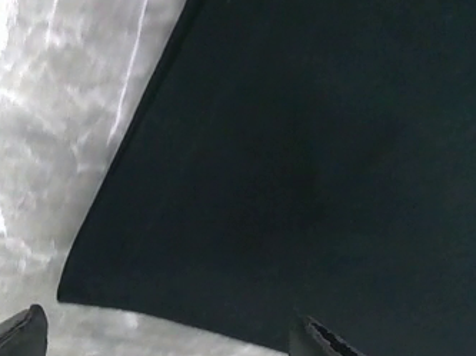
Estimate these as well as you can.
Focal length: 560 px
Measured against the claw, the black cloth at (385, 140) lies right.
The forward offset of the black cloth at (385, 140) from the gripper's fingertips along the gripper's axis is 59 mm.
